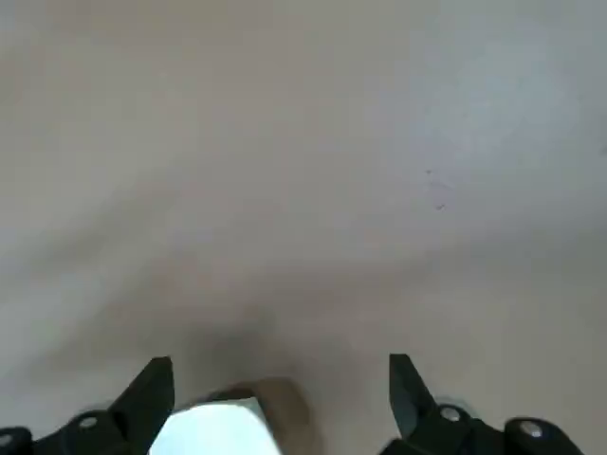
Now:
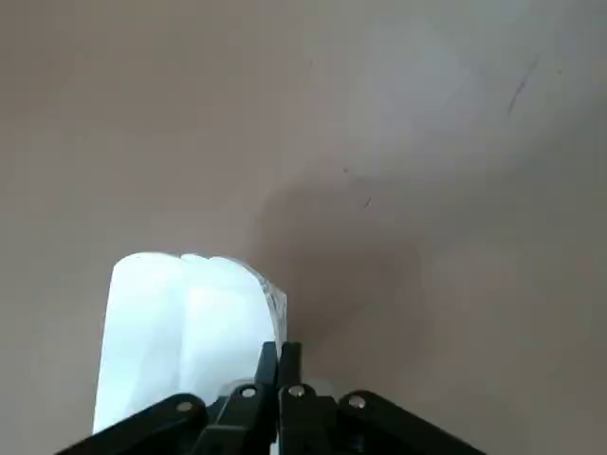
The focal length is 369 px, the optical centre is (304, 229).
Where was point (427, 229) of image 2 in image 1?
[499, 242]
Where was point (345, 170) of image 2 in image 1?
[435, 167]
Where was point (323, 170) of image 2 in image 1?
[415, 161]
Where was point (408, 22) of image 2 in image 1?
[536, 42]
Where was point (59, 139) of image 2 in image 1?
[178, 75]
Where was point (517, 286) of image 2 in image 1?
[574, 320]
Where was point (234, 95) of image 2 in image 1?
[350, 73]
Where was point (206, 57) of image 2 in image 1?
[333, 32]
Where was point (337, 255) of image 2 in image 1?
[405, 244]
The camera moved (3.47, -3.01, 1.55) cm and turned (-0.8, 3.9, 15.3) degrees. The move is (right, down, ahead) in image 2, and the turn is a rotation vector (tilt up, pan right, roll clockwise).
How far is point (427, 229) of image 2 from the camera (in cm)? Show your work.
Same point in image 1: (499, 242)
Lens distortion: small
Without the rotation = (499, 242) rotated by (0.8, -3.9, -15.3) degrees = (464, 190)
Parallax in y = 190 − 229 = -39 px
Pixels from centre = 190 − 229 = -39 px
Depth = (focal length × move down − pixels from centre × move ahead) ÷ parallax = (369 × (-3.01) − (-39) × 1.55) ÷ (-39) = (-1110.69 − (-60.45)) ÷ (-39) = -1050.24 ÷ (-39) = 26.9 cm
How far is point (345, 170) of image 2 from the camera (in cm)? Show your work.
Same point in image 1: (435, 167)
Lens distortion: small
Without the rotation = (435, 167) rotated by (0.8, -3.9, -15.3) degrees = (387, 134)
Parallax in x = 387 − 345 = 42 px
Pixels from centre = 387 − 304 = 83 px
Depth = (focal length × move right − pixels from centre × move ahead) ÷ parallax = (369 × 3.47 − 83 × 1.55) ÷ 42 = (1280.43 − 128.65) ÷ 42 = 1151.78 ÷ 42 = 27.4 cm
